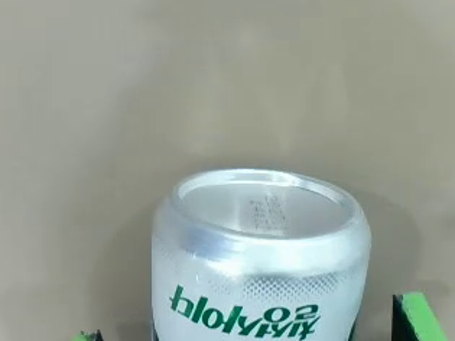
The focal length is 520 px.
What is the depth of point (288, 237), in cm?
10.6
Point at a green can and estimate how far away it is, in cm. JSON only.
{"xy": [259, 302], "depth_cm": 10.2}
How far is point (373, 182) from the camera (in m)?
0.16
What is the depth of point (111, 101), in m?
0.14
